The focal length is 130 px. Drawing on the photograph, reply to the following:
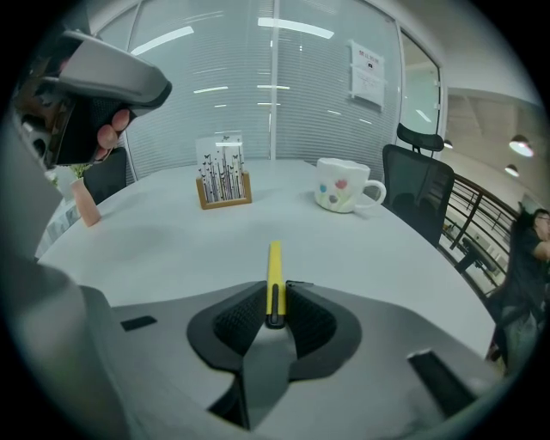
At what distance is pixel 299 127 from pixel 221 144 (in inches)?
29.86

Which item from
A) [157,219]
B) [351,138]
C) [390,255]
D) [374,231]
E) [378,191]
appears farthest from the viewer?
[378,191]

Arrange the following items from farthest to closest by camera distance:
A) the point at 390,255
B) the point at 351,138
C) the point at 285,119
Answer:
the point at 351,138 > the point at 285,119 > the point at 390,255

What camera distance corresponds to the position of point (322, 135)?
805mm

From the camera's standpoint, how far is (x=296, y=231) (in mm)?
191

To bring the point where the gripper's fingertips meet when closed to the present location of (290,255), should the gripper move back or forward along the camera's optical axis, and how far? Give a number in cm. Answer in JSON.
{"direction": "forward", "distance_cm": 4.5}

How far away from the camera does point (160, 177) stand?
541mm

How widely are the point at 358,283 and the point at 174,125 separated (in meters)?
1.131

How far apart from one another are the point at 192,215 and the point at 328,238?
0.244m

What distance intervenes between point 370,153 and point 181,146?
1.477 metres

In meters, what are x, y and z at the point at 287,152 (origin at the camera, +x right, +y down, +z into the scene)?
(0.086, -0.451, 0.844)

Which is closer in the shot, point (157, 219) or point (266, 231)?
point (266, 231)

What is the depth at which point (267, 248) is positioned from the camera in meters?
0.161

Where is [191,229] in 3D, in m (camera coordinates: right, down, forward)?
(-0.137, 0.019, 0.191)

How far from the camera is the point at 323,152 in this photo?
0.874 m

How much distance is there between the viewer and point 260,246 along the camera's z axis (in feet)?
0.540

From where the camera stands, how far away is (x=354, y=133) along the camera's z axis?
0.811 metres

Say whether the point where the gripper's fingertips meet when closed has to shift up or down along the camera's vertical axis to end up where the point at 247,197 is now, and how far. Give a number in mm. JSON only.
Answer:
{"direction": "up", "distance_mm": 95}

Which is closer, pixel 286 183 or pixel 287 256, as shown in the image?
pixel 287 256

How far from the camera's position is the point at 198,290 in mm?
107

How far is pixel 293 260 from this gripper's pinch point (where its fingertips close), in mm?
47

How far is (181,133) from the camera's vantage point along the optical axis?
0.659 m

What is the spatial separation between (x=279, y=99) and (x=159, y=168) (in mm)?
968

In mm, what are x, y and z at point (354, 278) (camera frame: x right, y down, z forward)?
(86, 66, 120)

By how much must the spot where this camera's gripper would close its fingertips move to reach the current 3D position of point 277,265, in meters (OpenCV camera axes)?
(0.009, -0.002, 0.026)

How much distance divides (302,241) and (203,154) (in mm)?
240

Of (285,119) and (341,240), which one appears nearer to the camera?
(341,240)
